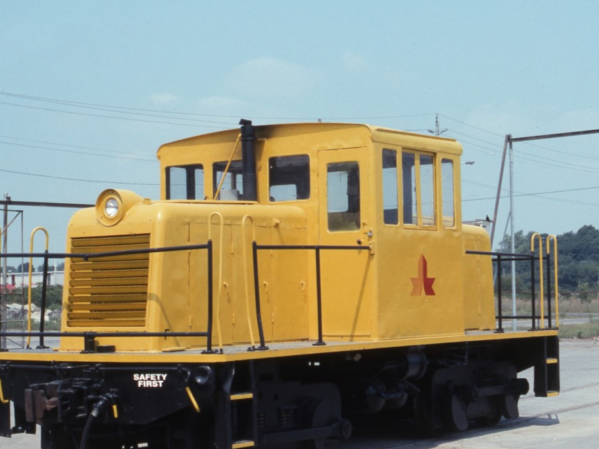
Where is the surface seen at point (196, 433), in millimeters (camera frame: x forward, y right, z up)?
(7829, -861, -1750)

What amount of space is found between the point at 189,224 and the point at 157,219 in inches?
12.8

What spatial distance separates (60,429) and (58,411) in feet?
2.74

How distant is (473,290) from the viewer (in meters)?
11.1

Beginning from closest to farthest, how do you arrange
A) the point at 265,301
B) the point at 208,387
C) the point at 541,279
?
the point at 208,387
the point at 265,301
the point at 541,279

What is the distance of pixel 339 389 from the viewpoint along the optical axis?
9.65m

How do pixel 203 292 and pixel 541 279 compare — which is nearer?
pixel 203 292

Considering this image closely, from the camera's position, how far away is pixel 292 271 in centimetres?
911

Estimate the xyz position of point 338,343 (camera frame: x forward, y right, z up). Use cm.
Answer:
(867, 36, -111)

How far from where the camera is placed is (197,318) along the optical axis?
27.1 ft

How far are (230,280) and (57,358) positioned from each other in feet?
5.42

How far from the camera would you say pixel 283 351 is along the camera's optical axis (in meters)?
8.02

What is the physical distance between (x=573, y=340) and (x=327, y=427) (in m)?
24.2

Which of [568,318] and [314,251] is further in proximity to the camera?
[568,318]

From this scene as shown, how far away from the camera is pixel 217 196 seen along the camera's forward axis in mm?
9512

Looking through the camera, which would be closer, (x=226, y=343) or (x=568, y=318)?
(x=226, y=343)

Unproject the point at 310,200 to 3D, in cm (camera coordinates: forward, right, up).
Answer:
(932, 11, 24)

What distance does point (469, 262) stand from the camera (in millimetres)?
10968

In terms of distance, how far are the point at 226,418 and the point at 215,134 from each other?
3.28 m

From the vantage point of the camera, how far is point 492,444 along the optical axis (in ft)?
33.1

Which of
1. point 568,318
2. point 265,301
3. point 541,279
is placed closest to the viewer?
point 265,301

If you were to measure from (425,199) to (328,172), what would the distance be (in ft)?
4.17

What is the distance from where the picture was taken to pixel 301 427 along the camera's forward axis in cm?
865
